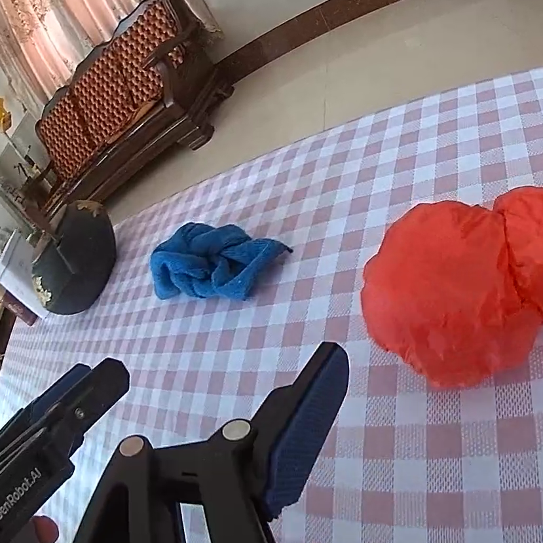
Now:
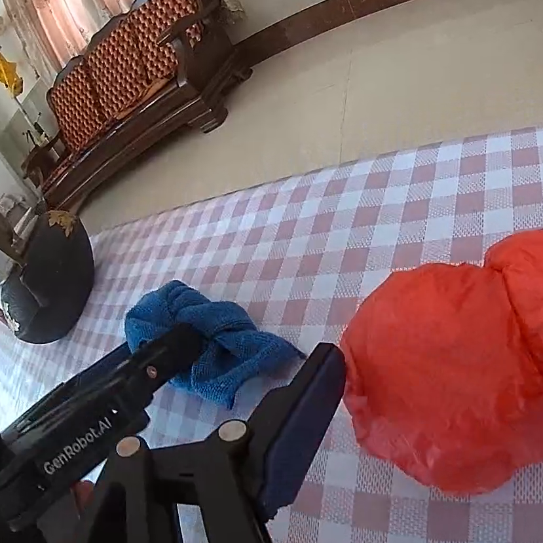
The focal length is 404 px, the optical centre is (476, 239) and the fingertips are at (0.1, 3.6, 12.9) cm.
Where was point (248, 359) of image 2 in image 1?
[253, 260]
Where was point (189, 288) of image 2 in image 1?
[200, 224]
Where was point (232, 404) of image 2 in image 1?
[243, 292]
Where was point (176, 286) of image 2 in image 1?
[190, 225]
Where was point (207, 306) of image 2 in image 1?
[214, 231]
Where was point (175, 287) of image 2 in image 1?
[189, 225]
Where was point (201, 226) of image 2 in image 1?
[213, 192]
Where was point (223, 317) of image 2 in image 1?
[227, 236]
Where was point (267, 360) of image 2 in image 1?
[269, 256]
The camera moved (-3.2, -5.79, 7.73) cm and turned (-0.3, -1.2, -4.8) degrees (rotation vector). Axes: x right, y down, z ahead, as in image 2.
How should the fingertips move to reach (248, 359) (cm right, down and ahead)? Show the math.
In image 1: (253, 260)
Lens distortion: too large to triangulate
Depth by eye ≈ 15.2 cm
Right of the camera ≈ -10.0 cm
Down from the camera ≈ 5.3 cm
Offset = (right, down, depth) − fingertips = (-10.0, 5.3, 15.2) − (0.1, 3.6, 12.9) = (-10.1, 1.7, 2.3) cm
Would closing now pinch that exact spot? no
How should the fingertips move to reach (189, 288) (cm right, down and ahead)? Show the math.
In image 1: (200, 224)
Lens distortion: too large to triangulate
Depth by eye ≈ 18.0 cm
Right of the camera ≈ -15.8 cm
Down from the camera ≈ 2.7 cm
Offset = (right, down, depth) − fingertips = (-15.8, 2.7, 18.0) − (0.1, 3.6, 12.9) = (-15.9, -0.9, 5.1) cm
Would closing now pinch that exact spot? no
